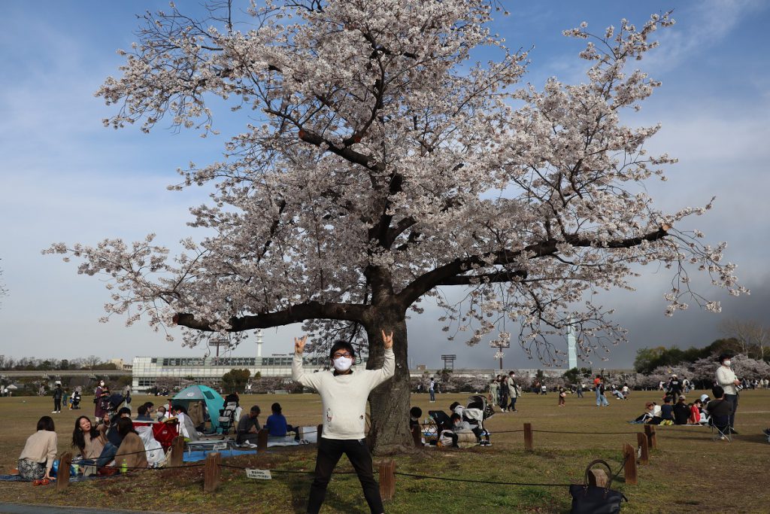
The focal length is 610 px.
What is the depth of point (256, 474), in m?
9.21
